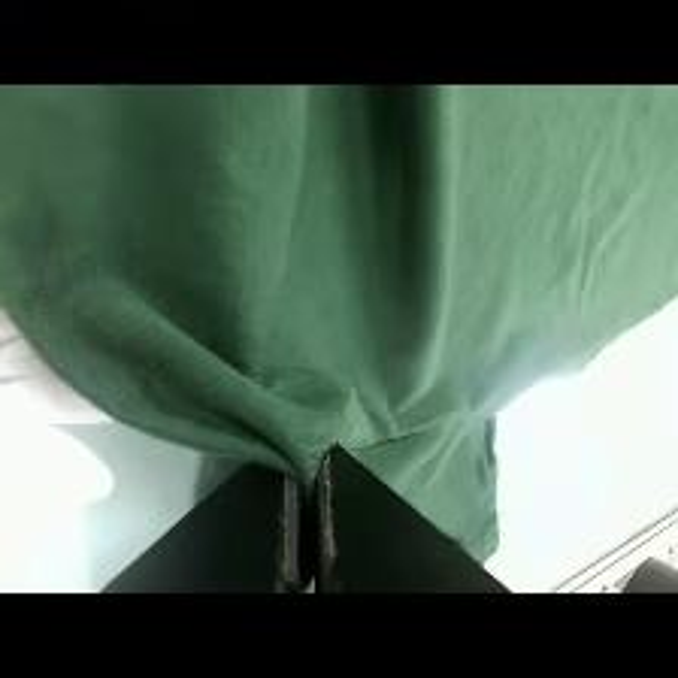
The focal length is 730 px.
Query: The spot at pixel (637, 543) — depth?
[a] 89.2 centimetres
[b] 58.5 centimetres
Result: [b] 58.5 centimetres
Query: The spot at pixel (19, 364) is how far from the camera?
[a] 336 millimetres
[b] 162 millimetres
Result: [b] 162 millimetres
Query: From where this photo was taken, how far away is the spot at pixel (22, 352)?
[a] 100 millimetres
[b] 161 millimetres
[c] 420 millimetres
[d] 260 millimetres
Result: [b] 161 millimetres
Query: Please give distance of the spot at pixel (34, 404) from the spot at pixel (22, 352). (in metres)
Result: 0.013 metres
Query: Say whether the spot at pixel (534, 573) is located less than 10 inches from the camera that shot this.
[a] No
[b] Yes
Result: [a] No
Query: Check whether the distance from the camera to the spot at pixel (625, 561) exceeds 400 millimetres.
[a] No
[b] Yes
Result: [b] Yes
